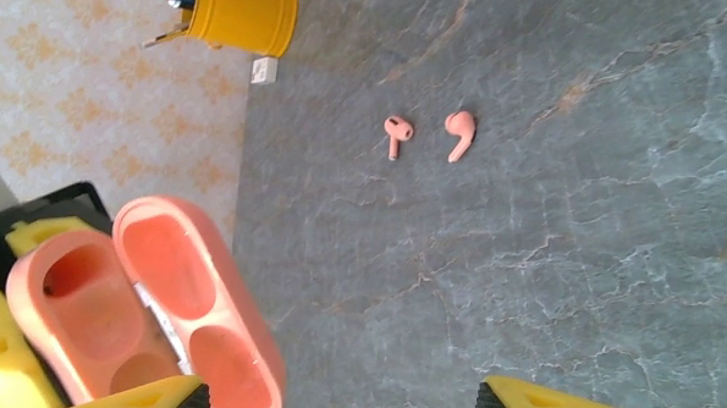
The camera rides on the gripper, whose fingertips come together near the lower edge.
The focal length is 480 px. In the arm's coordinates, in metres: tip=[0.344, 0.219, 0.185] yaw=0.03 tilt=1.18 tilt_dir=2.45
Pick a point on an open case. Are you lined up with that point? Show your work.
Open case: pixel (147, 308)
Where the gripper would land if lowered straight down: right of the picture
Offset right in the picture ≈ -0.039 m
Offset up in the picture ≈ 0.017 m
Picture right, in the arm's axes = (cos(yaw), sin(yaw)) = (cos(0.03), sin(0.03)) = (1.000, 0.030)
Picture up, in the arm's axes = (-sin(yaw), cos(yaw)) = (-0.030, 1.000)
Move = offset right * picture right + offset up * picture up = -0.039 * (1.000, 0.030) + 0.017 * (-0.030, 1.000) = (-0.040, 0.016) m
Goal = tip + move = (0.344, 0.219) + (-0.040, 0.016) = (0.304, 0.235) m
Distance to move = sqrt((-0.040)^2 + 0.016^2) = 0.043 m
Lined up (within 0.02 m)? 0.043 >= 0.02, so no
